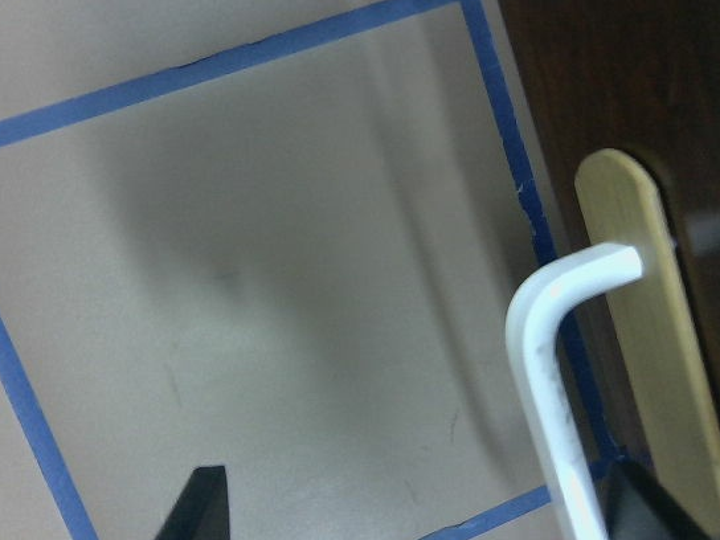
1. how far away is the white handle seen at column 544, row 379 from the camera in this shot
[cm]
16.3 centimeters
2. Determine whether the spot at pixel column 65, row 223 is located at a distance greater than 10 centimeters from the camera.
Yes
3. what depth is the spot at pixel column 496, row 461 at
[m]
0.300 meters
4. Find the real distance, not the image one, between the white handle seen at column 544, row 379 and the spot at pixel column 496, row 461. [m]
0.152 meters
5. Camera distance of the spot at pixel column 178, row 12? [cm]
25.5 centimeters
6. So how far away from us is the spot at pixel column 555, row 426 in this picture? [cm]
16.4 centimeters
